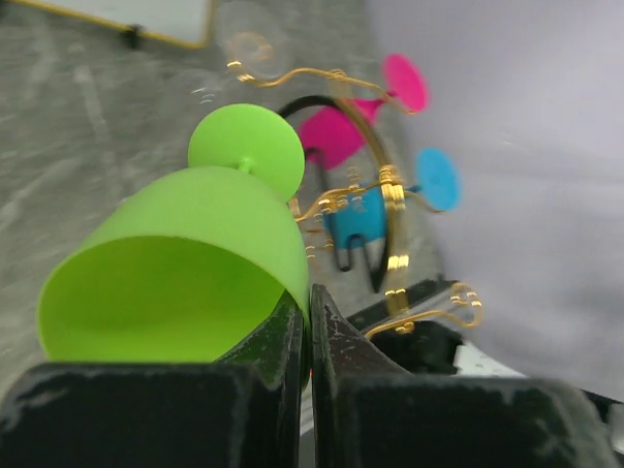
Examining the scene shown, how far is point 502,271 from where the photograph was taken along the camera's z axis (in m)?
0.818

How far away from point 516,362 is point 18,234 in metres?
0.887

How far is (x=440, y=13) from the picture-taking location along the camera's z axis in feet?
2.665

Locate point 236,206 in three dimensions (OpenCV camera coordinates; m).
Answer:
(-0.024, -0.009, 0.127)

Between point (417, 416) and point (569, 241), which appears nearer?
point (417, 416)

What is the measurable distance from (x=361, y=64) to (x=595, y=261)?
586mm

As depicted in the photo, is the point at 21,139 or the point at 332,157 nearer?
the point at 21,139

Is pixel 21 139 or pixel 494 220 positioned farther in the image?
pixel 494 220

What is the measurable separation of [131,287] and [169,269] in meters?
0.021

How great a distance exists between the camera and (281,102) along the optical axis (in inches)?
27.45

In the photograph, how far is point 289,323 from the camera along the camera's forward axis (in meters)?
0.105

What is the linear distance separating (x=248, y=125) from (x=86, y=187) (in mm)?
319

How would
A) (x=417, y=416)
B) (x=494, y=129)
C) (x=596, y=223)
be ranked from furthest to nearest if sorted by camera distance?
1. (x=494, y=129)
2. (x=596, y=223)
3. (x=417, y=416)

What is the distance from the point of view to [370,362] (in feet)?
0.283

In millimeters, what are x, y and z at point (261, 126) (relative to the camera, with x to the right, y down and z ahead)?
(-32, -68, 258)

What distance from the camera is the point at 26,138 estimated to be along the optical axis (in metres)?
0.452

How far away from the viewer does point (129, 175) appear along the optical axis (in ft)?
1.689

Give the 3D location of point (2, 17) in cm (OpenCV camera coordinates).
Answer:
(-35.4, -24.8, 46.4)

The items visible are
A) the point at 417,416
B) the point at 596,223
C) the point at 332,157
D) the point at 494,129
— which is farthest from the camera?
the point at 494,129

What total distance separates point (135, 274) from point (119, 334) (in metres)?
0.026

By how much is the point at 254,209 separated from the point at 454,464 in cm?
11.0

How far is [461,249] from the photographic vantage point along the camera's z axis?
2.879ft

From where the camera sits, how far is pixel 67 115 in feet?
1.590
